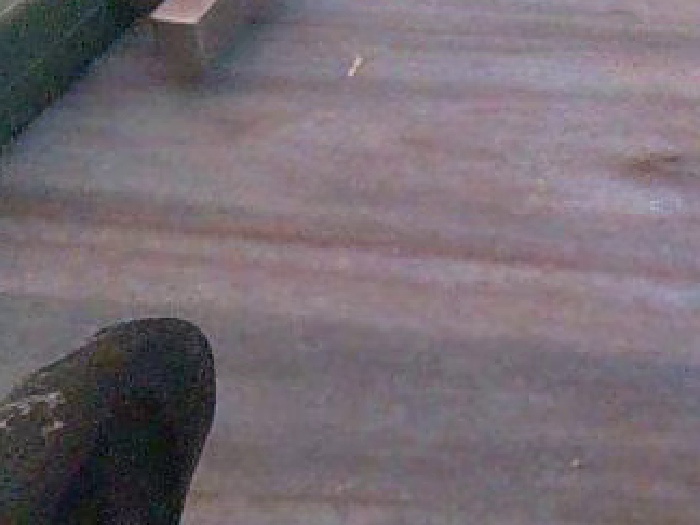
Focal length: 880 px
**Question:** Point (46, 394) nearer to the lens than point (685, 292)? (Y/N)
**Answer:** Y.

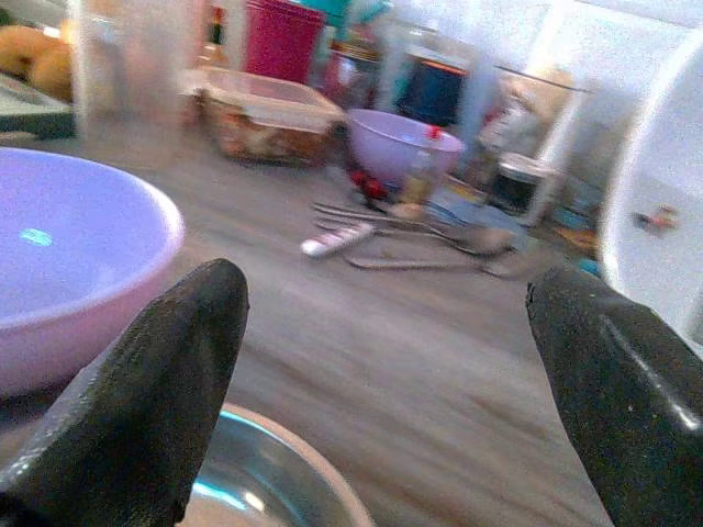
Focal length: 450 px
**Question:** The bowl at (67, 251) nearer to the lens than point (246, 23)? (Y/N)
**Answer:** Y.

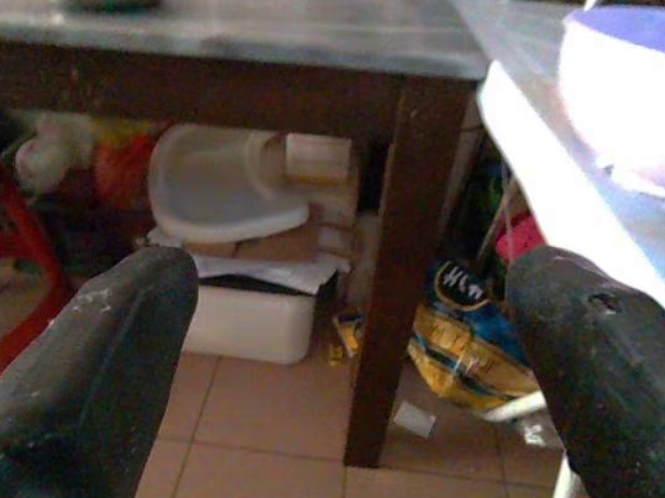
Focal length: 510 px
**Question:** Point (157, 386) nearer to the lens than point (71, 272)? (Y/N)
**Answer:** Y.

